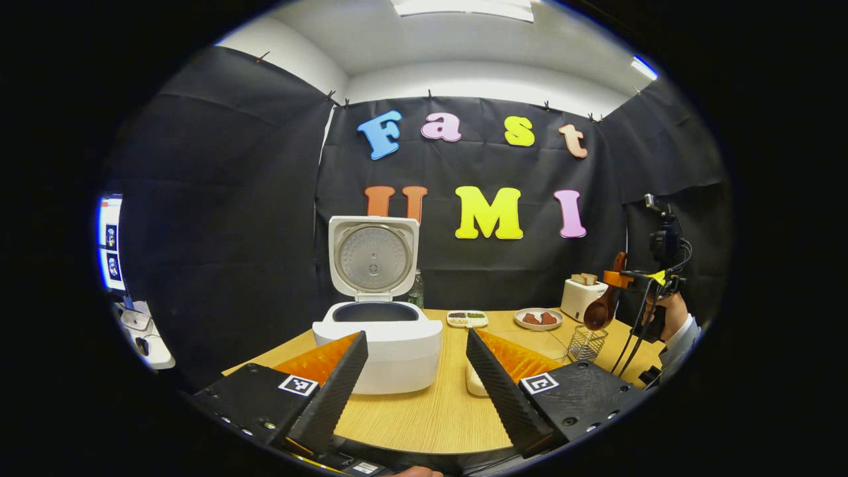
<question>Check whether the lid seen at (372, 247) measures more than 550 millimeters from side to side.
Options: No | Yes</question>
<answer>No</answer>
